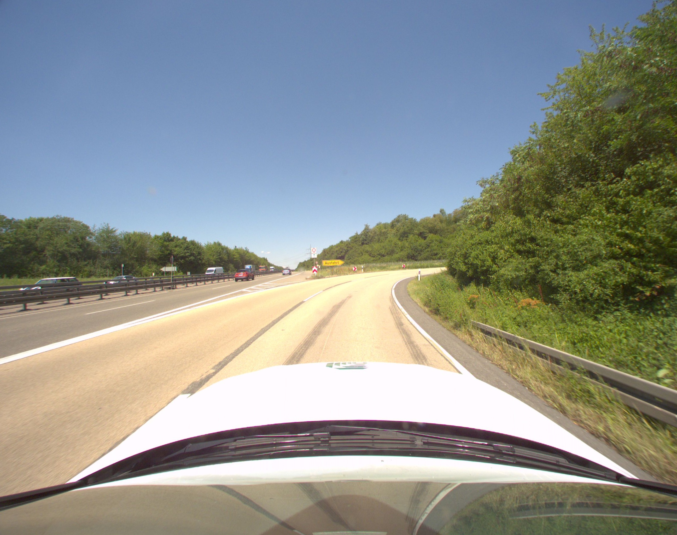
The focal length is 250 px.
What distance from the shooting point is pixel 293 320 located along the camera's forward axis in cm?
678

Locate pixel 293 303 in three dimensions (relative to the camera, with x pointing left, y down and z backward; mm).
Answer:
(1968, 1438, -9934)

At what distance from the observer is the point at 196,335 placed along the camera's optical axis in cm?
556

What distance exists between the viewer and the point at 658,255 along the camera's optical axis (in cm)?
509

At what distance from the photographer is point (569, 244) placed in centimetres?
680

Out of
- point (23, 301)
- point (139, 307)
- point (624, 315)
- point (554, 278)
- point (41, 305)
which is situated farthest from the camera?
point (41, 305)

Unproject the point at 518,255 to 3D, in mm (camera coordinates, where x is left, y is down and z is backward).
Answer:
(-6685, -389, -9663)

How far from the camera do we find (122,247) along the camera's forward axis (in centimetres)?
6392

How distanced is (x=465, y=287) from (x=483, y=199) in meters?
4.92

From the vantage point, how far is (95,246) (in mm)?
59040

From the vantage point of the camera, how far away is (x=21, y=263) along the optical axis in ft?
166

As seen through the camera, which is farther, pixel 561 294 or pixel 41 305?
pixel 41 305

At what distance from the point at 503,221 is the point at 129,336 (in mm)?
13700

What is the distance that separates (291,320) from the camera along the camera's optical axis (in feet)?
22.7

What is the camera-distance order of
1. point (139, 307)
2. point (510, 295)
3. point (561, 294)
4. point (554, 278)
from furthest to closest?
point (139, 307)
point (510, 295)
point (554, 278)
point (561, 294)

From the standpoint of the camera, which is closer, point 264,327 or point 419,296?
point 264,327

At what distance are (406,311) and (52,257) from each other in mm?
80464

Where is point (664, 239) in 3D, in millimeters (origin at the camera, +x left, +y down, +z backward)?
(-6029, -493, -4757)

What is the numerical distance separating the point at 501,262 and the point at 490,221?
179 inches

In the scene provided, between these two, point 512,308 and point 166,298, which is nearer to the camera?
point 512,308

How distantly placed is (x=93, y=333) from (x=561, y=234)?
12473 millimetres

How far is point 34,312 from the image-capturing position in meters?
11.3

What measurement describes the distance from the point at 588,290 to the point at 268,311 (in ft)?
27.4
